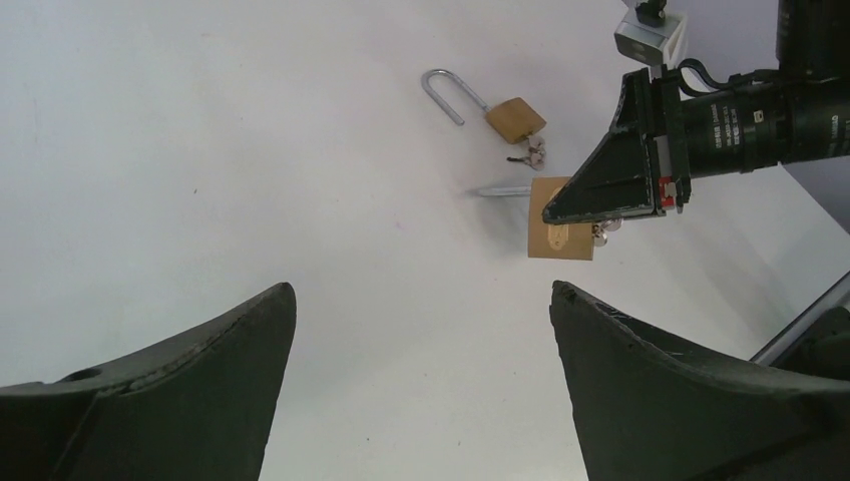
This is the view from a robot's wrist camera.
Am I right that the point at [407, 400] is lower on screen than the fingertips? Yes.
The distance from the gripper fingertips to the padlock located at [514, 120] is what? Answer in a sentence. That's about 36.5 centimetres.
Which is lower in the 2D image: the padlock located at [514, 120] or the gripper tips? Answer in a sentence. The gripper tips are lower in the 2D image.
